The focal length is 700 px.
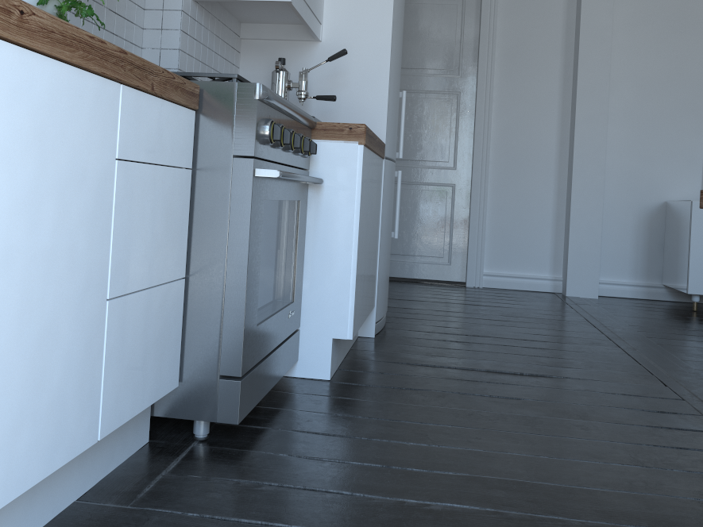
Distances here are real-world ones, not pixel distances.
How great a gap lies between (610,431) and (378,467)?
77 centimetres

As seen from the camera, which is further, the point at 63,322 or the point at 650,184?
the point at 650,184

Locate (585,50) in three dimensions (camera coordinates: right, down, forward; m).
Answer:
(1.69, -1.54, 4.91)

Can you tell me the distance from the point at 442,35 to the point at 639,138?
1668 millimetres

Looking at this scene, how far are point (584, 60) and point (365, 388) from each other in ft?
11.7

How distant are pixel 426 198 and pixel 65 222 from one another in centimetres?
440

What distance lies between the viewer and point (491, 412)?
218 cm

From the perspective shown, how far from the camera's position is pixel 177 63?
8.09ft

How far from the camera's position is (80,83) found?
3.77ft

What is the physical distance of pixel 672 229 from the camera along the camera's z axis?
195 inches

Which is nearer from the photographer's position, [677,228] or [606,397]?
[606,397]

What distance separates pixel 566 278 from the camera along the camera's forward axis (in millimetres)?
5079

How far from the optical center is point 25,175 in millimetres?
1029

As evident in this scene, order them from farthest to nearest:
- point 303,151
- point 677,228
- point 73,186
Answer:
1. point 677,228
2. point 303,151
3. point 73,186

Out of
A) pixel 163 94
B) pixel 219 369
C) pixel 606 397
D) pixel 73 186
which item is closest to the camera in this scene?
pixel 73 186

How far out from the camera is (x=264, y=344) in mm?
1941

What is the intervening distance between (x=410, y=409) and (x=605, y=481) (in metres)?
0.63

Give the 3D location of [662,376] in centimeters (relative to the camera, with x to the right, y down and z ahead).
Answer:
(121, 43, 276)

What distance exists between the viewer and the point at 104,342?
1.34 meters

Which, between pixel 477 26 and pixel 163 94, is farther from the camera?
pixel 477 26

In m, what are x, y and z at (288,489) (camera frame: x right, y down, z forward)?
(-0.13, 0.47, 1.54)

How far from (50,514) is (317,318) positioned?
3.92ft

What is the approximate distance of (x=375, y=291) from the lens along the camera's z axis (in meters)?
3.16
